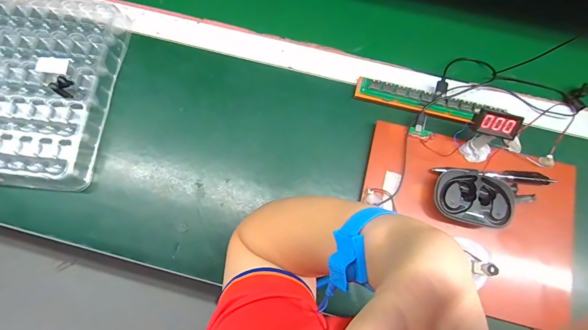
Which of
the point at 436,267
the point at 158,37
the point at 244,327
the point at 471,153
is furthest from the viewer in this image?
the point at 158,37

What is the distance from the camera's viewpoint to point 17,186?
0.400m

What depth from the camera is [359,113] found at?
434mm

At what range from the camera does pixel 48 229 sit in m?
0.393

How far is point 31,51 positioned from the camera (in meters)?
0.431

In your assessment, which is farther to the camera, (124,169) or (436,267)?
(124,169)

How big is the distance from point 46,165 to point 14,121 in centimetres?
7.2

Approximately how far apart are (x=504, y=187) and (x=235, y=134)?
336 mm

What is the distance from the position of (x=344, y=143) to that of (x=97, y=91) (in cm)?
33.4

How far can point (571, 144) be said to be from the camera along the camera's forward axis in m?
0.418

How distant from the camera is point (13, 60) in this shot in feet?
1.397

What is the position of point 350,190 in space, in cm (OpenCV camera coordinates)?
(7.1, 3.2, 40.2)

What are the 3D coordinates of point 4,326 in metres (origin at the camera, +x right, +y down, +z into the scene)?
(-0.934, 0.522, 1.033)

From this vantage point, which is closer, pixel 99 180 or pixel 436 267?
pixel 436 267

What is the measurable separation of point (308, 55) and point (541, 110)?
1.063 ft

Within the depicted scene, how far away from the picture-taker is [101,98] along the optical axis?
426 mm

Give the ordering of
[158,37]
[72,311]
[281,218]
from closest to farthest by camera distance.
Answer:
[281,218] → [158,37] → [72,311]

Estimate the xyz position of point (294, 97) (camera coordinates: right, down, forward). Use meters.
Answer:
(0.000, -0.093, 0.444)

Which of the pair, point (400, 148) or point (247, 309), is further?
point (400, 148)

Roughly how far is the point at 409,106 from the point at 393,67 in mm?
68

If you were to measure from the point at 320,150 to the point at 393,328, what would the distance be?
0.333 metres

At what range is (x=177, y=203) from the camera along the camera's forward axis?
40.6 centimetres

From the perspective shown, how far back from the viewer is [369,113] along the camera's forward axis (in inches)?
17.03
